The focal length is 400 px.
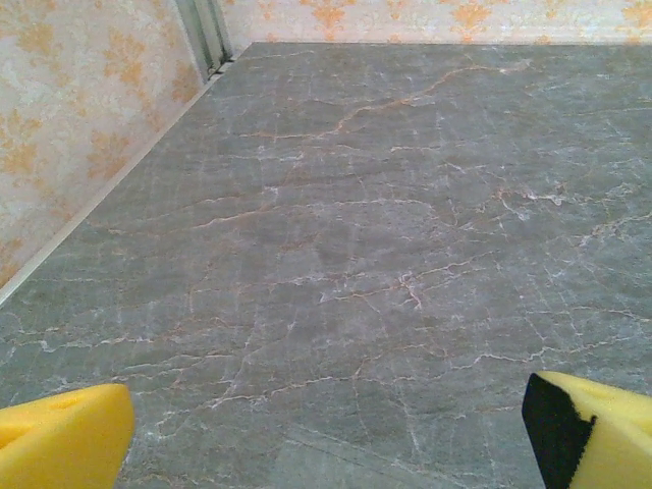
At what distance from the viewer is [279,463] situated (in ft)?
0.522

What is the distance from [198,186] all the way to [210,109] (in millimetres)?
110

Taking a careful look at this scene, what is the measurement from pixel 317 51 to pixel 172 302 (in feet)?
1.036

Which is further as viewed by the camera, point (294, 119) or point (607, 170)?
point (294, 119)

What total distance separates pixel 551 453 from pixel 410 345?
10.1 cm

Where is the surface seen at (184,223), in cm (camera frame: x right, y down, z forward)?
(-8.9, -1.4, 26.2)

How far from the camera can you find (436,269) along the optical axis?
213mm

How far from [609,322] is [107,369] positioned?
0.240m

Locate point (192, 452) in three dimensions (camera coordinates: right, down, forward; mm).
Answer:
(-54, 86, 165)

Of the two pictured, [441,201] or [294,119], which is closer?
[441,201]

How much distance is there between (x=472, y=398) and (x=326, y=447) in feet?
0.209

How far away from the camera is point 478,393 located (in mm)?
168

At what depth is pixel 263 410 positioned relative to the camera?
0.571ft

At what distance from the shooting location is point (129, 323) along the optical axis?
0.214m

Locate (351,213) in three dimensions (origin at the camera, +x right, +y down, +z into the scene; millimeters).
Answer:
(19, -20, 249)

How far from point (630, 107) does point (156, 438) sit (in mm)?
367

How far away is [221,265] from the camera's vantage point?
234mm

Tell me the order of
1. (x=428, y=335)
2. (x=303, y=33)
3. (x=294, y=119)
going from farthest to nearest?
(x=303, y=33), (x=294, y=119), (x=428, y=335)

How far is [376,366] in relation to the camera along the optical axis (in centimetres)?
18.1

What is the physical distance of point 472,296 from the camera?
0.199 m

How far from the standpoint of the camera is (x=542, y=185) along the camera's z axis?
24.6cm

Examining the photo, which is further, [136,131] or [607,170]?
[136,131]

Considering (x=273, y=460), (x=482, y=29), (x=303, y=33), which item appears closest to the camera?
(x=273, y=460)
